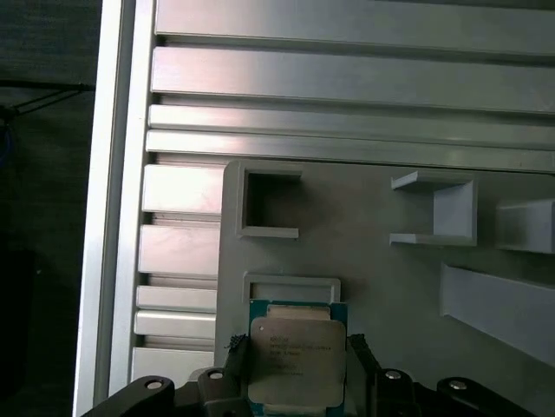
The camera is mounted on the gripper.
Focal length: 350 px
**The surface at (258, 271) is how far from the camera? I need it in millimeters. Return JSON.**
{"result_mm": 216}

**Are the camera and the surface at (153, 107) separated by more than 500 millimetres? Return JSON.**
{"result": false}

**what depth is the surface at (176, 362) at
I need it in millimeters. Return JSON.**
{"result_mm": 221}

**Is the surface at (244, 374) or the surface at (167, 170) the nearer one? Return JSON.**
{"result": "surface at (244, 374)"}

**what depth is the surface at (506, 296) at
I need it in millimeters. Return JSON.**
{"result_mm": 159}

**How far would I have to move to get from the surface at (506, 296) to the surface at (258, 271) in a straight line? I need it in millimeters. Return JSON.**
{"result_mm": 131}

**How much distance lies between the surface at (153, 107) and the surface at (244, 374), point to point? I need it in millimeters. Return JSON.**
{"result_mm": 177}

